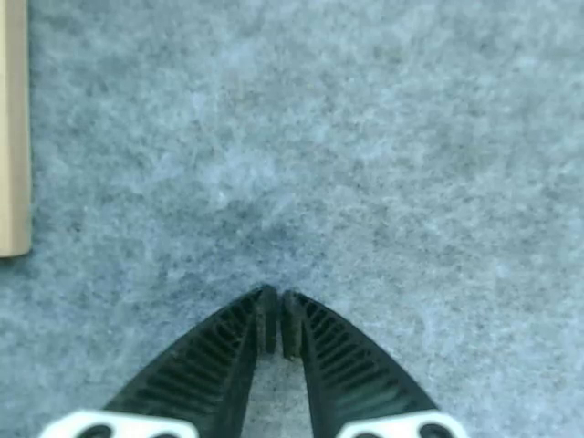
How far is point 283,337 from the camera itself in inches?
4.46

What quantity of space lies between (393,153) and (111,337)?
0.094 meters

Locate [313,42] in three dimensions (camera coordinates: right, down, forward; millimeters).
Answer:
(3, -46, 108)

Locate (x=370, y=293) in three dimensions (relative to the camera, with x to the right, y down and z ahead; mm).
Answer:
(20, 21, 117)

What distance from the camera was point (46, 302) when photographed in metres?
0.116

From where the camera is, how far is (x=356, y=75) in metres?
0.109

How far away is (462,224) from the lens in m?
0.115

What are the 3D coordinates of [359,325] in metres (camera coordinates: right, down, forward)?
(0.017, 0.030, 0.118)

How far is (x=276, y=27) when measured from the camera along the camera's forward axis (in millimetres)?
108

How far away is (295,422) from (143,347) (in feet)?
0.160

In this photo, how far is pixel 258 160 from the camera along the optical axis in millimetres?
112

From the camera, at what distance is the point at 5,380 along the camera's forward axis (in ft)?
0.390

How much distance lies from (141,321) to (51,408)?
38 millimetres

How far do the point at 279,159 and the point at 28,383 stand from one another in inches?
3.84

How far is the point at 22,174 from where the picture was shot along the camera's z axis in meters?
0.110

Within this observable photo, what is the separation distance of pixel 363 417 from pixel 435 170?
6.7 cm

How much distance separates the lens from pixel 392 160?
0.112 metres

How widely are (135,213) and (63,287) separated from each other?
3.0 cm
